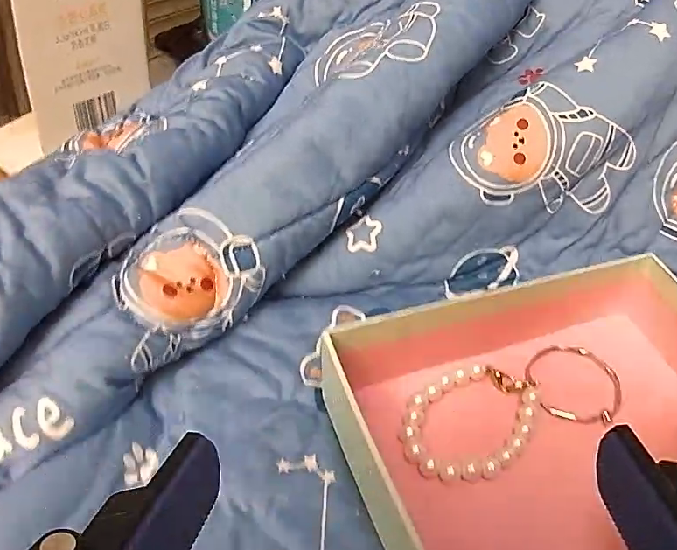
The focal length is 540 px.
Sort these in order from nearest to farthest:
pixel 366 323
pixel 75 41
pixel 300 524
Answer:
pixel 300 524
pixel 366 323
pixel 75 41

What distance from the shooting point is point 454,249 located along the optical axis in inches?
12.22

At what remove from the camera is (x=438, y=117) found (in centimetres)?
33.1

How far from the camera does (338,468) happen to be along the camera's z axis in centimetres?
22.6

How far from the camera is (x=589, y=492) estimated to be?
215 mm

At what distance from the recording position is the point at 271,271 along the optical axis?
0.274m

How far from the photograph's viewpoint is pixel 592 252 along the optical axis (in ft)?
1.057

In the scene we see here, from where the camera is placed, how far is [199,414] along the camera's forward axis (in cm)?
23.9

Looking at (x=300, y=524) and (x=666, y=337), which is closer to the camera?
(x=300, y=524)

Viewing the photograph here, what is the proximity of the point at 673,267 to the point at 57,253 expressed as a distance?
1.211ft

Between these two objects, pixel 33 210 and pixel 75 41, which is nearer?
pixel 33 210

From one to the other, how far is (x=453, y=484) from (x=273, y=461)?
80mm

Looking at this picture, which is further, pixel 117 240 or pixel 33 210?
pixel 117 240

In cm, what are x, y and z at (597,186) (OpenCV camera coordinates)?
(15.9, -5.6, 30.2)

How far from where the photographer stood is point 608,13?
0.302 meters

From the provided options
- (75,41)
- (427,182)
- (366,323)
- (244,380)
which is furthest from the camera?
(75,41)

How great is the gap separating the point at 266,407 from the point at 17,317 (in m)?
0.122

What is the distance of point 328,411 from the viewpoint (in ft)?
0.798

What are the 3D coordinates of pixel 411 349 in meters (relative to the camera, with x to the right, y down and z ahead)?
(0.035, 0.035, 0.252)

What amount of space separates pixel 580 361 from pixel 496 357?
50mm

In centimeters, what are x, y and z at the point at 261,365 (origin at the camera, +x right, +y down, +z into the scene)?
(-3.9, 4.5, 26.3)

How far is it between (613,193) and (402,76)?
152 mm

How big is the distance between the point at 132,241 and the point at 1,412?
4.21 inches
